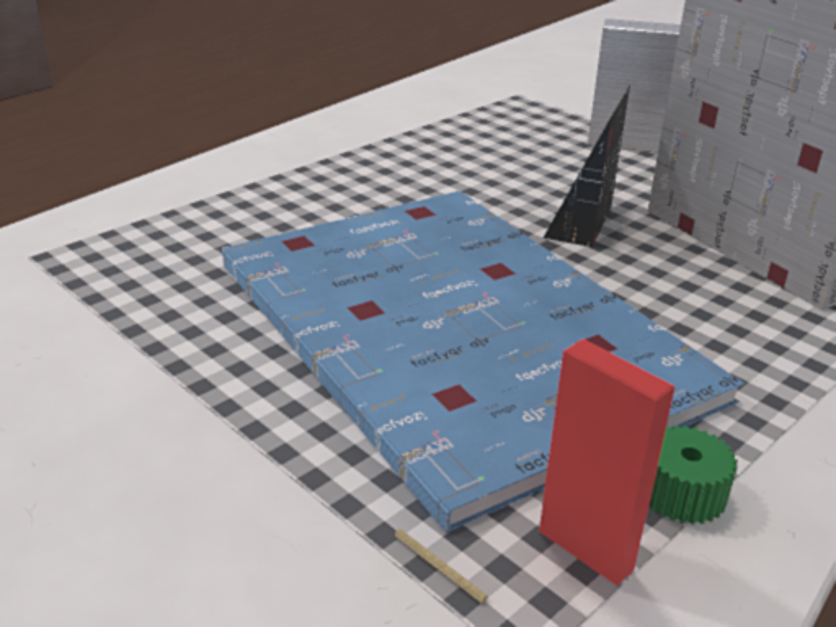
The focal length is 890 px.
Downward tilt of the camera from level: 33 deg
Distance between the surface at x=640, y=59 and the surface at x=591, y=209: 180 mm
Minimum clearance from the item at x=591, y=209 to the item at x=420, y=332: 22 mm
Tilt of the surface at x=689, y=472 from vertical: 89 deg
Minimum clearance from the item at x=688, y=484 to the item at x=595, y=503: 33 mm
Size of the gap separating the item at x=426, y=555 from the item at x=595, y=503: 40 mm
